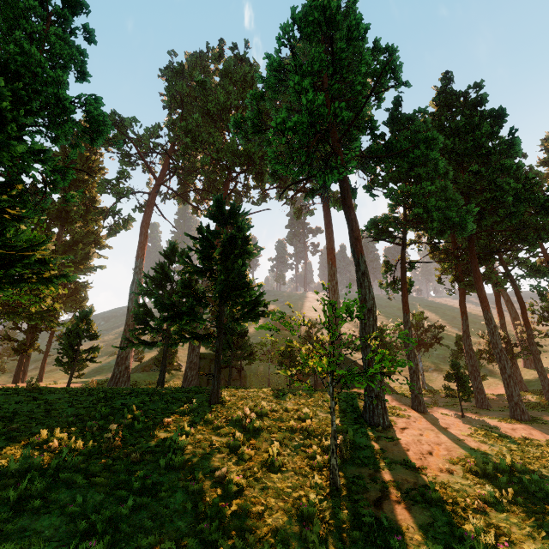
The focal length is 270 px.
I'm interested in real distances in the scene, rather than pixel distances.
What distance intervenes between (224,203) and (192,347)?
17.5 m

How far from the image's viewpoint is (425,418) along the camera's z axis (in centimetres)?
1527

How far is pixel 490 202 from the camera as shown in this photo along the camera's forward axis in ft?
66.8

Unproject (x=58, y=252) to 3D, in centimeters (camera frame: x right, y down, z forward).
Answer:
(-2982, -302, 3794)

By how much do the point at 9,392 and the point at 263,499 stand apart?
43.3 feet

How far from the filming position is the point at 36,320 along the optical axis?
22.7 meters

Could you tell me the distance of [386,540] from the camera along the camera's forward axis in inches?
214

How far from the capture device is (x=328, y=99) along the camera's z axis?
21.2 meters

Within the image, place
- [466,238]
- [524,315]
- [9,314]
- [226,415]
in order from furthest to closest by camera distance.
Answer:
1. [466,238]
2. [524,315]
3. [9,314]
4. [226,415]

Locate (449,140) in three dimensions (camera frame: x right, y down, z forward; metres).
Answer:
(15.08, -11.54, 23.59)

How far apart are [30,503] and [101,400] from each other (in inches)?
301

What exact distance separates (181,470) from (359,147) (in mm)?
17137

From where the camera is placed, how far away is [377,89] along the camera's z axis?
2214 centimetres

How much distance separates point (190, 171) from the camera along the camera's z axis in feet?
131

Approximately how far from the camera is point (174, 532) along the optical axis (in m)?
5.60

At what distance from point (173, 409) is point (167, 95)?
38.7m

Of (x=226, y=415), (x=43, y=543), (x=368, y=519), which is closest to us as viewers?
(x=43, y=543)

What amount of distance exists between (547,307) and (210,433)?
39.5 metres

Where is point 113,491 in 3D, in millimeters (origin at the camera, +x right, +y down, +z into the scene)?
(-3738, 5033, 6379)

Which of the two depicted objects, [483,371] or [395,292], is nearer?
[395,292]

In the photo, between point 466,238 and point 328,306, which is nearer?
point 328,306

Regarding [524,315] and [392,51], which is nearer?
[392,51]

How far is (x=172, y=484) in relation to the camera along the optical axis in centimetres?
689
